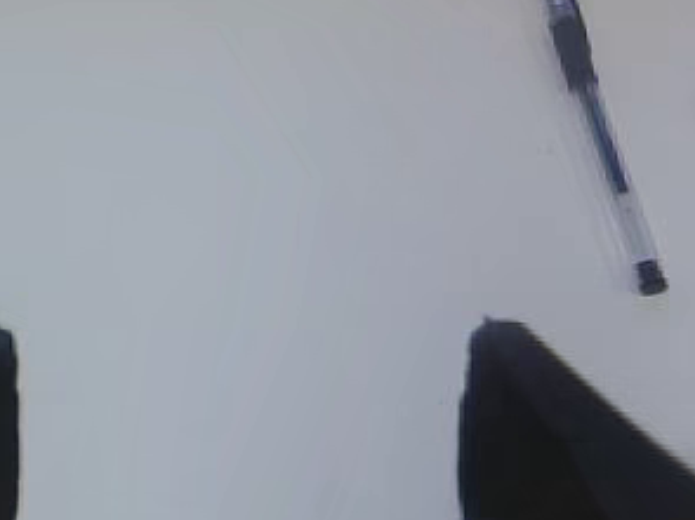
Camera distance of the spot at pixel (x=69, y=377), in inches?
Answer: Roughly 14.5in
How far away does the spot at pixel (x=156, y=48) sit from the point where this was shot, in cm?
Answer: Roughly 44.0cm
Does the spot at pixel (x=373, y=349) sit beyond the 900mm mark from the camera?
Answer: No
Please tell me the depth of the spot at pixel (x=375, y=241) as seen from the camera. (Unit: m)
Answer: Roughly 0.401m
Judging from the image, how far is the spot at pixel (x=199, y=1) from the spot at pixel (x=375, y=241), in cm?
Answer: Roughly 13.0cm
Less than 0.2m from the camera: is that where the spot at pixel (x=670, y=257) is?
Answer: No
